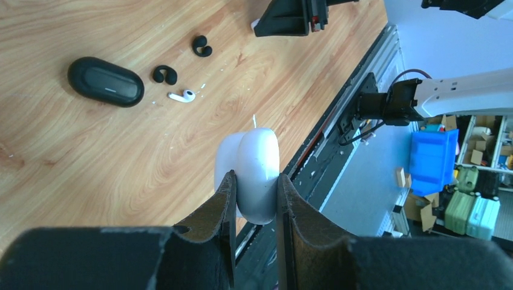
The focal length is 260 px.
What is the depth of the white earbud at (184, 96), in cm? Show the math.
Real span ~ 3.3 cm
Opposite edges: (167, 96), (195, 96)
Span in pixels = 195 - 167 = 28 px
Depth = focal length * real span / span in pixels = 260 * 3.3 / 28 = 30.6 cm
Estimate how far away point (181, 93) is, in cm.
32.5
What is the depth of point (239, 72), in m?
0.384
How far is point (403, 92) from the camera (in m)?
0.535
